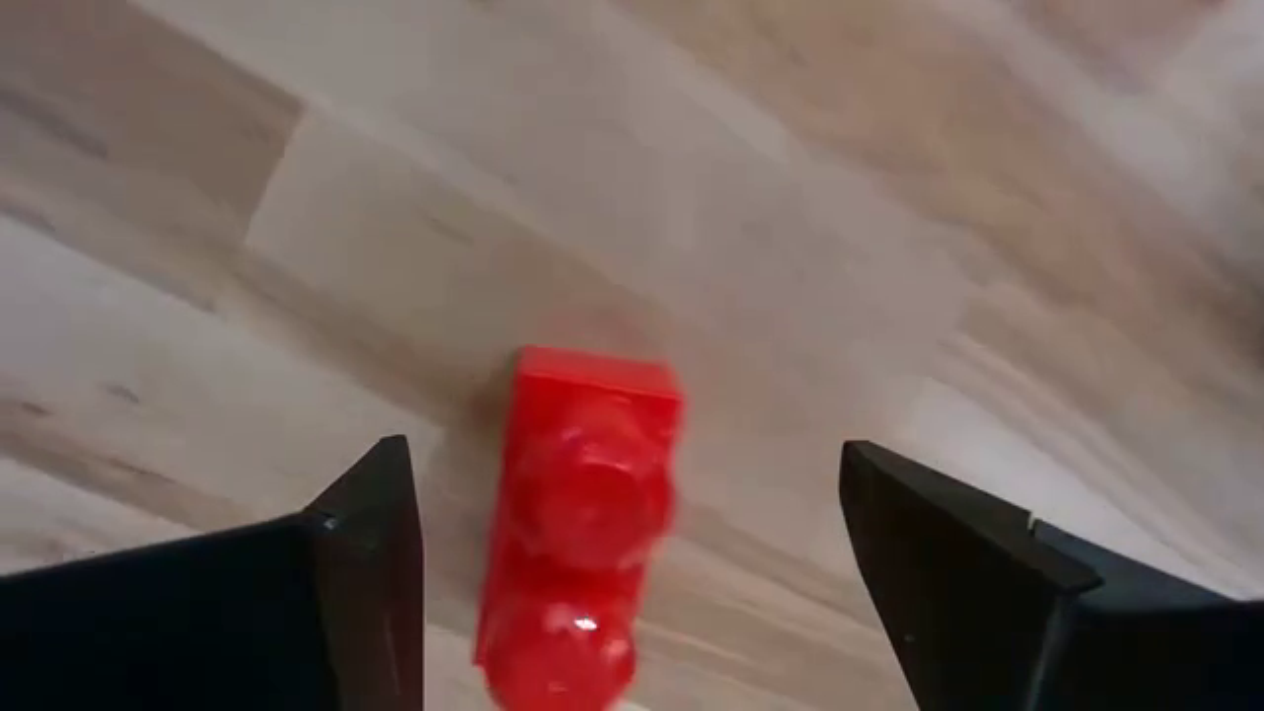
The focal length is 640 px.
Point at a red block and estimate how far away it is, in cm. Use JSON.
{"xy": [579, 524], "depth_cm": 10.2}
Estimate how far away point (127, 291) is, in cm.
11.7
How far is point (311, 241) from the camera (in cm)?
12.0
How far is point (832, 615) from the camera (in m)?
0.16
